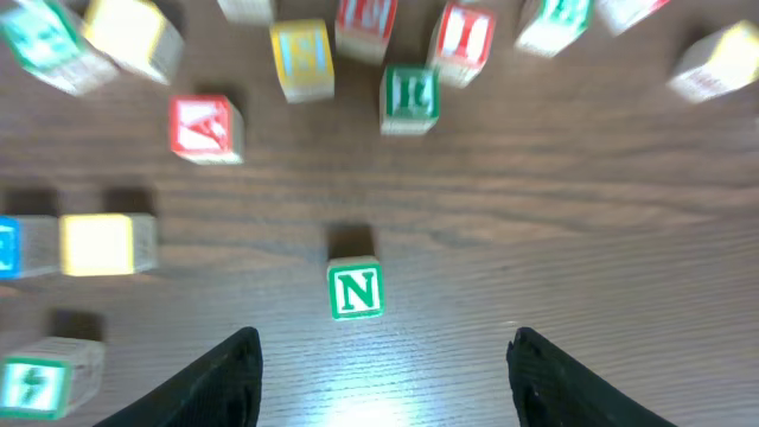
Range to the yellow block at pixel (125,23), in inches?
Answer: 8 inches
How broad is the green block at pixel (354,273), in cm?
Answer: 3 centimetres
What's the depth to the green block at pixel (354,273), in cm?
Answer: 21 centimetres
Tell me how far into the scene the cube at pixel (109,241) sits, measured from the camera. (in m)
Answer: 0.19 metres
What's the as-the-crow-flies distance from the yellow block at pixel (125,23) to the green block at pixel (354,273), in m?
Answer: 0.18 metres
